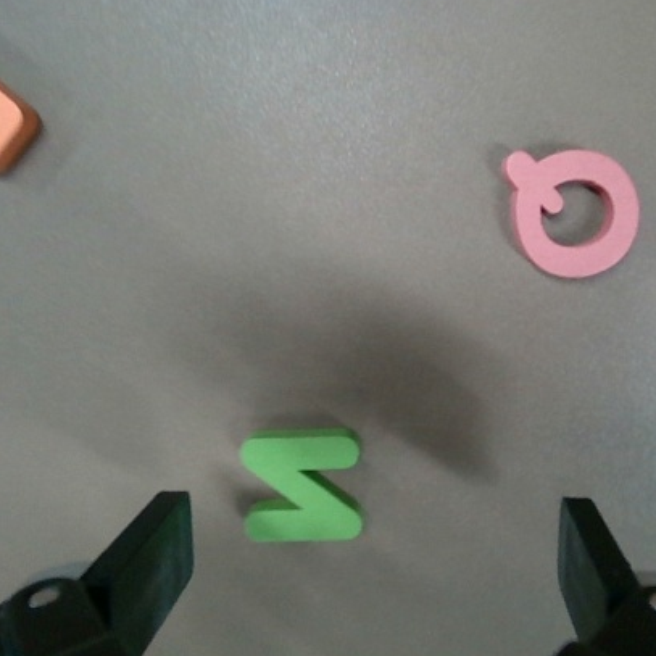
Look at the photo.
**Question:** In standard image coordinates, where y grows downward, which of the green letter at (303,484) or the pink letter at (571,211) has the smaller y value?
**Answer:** the pink letter

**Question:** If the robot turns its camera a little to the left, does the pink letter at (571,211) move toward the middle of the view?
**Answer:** no

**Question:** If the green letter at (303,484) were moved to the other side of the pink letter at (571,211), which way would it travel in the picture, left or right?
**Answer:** right

